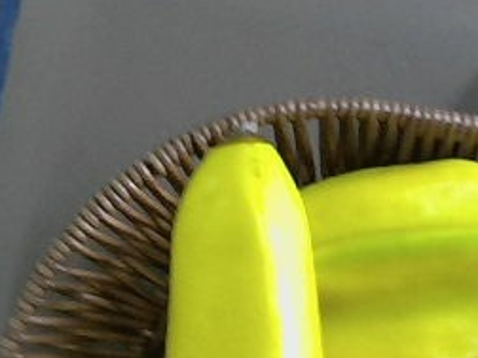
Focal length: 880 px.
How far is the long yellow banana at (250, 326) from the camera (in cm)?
22.9
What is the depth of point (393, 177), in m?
0.28
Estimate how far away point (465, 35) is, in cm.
32.9
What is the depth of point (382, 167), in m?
0.29
